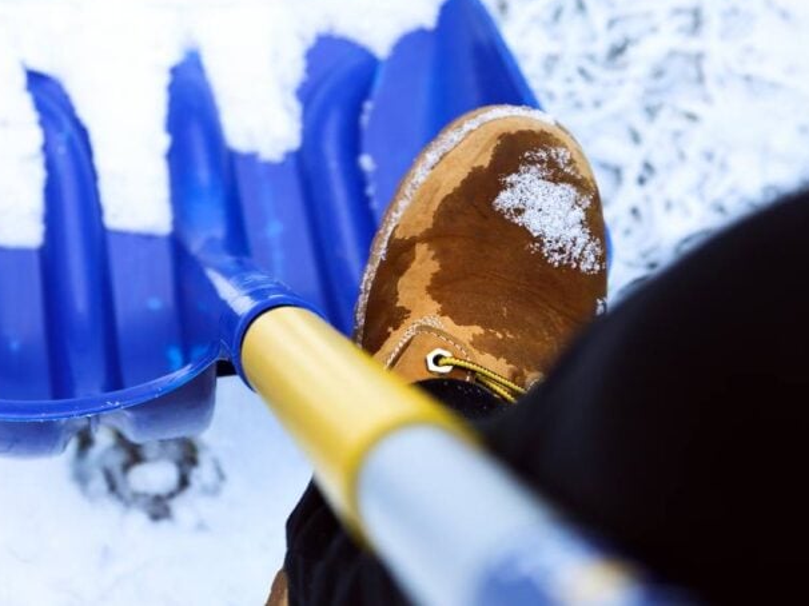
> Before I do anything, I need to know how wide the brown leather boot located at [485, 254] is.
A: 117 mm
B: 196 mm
A
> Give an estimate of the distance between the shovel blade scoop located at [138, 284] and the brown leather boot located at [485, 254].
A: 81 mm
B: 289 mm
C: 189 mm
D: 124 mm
C
